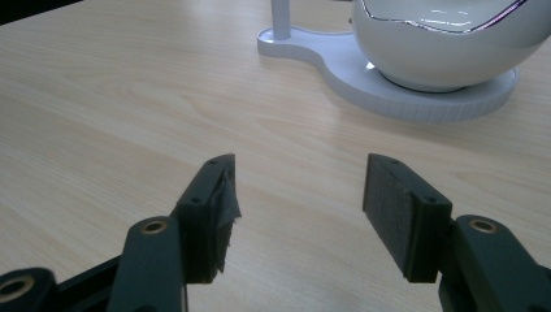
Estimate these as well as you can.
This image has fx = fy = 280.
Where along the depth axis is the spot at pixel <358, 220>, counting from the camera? Approximately 16.0 cm.
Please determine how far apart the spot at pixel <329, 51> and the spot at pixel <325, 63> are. Approximately 2.8 cm.
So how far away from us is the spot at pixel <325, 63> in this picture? Approximately 27.2 cm.
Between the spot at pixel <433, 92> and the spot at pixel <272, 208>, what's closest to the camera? The spot at pixel <272, 208>.
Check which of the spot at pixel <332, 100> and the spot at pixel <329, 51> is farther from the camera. The spot at pixel <329, 51>.
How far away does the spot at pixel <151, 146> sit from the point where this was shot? Approximately 21.6 cm.
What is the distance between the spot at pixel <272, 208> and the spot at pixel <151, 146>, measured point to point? Approximately 11.2 cm.
